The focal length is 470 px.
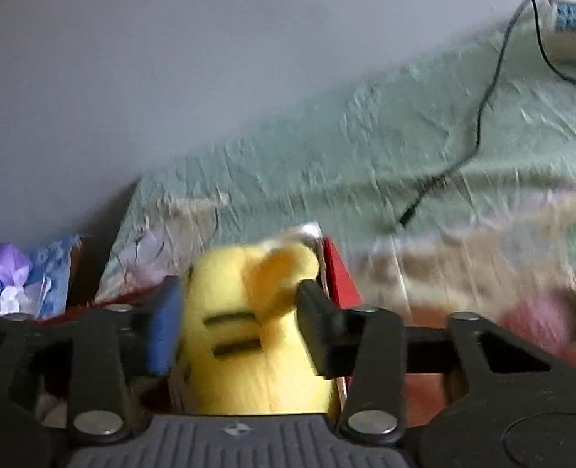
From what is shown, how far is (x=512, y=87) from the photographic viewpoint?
453mm

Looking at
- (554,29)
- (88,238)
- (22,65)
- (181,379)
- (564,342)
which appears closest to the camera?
(181,379)

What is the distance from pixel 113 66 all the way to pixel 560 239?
1.828 feet

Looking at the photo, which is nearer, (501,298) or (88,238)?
(501,298)

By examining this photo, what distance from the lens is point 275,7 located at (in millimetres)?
520

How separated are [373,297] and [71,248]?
1.577ft

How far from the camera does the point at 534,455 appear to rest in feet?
0.171

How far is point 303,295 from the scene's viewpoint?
12.5cm

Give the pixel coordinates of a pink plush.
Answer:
[553, 343]

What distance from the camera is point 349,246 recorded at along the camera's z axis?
41.5cm

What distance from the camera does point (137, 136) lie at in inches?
25.39

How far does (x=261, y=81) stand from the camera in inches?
23.21

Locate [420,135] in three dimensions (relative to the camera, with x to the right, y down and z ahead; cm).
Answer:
(14.1, -10.1, 47.5)

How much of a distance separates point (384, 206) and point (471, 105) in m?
0.161

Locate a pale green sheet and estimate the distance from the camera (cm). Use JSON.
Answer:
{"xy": [365, 117], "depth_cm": 53.8}

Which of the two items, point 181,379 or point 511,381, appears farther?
point 181,379

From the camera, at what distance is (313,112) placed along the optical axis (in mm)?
594

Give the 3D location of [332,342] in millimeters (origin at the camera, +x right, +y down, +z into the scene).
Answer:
(10, 24, 101)

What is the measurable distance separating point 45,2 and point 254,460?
62.7 centimetres
